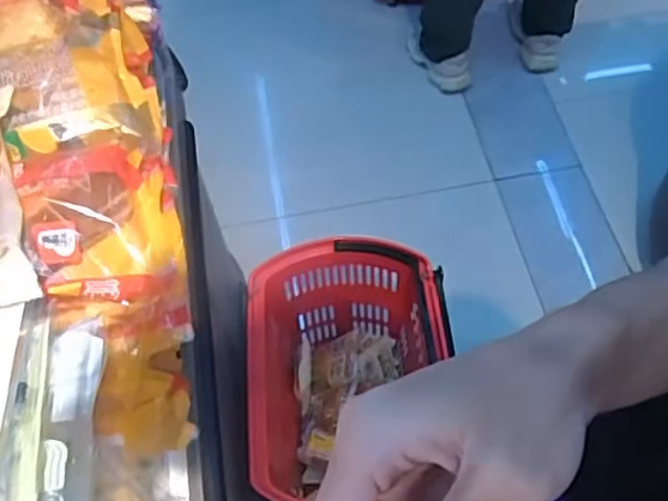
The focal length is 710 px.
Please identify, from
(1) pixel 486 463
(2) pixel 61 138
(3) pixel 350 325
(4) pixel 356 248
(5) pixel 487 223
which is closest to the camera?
(1) pixel 486 463

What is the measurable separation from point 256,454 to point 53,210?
849mm

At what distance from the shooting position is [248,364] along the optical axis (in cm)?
118.1

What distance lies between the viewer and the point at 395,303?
1.347m

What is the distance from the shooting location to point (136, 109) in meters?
0.456

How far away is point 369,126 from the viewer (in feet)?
5.914

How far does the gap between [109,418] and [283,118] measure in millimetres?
1461

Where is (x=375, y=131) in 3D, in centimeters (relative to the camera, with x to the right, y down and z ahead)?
(10.6, -30.0, 179.3)

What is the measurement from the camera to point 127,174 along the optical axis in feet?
1.402

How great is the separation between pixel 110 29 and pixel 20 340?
241 mm

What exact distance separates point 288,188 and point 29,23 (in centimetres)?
129.4

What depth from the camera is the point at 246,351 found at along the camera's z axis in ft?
3.847

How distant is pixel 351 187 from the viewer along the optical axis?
68.29 inches

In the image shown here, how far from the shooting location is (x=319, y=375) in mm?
1323

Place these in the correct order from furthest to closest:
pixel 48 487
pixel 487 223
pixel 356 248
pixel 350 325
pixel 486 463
1. pixel 487 223
2. pixel 350 325
3. pixel 356 248
4. pixel 48 487
5. pixel 486 463

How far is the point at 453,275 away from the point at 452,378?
1.507m

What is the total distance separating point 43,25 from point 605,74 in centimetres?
170.4

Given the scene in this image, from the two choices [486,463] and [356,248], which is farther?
[356,248]

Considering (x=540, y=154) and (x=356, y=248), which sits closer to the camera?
(x=356, y=248)

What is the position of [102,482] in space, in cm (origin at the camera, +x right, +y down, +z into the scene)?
(-16.5, 16.5, 50.6)

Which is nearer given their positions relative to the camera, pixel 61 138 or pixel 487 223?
pixel 61 138

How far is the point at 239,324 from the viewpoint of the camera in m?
1.155

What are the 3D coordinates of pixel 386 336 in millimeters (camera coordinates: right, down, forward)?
(103, 167, 1379)
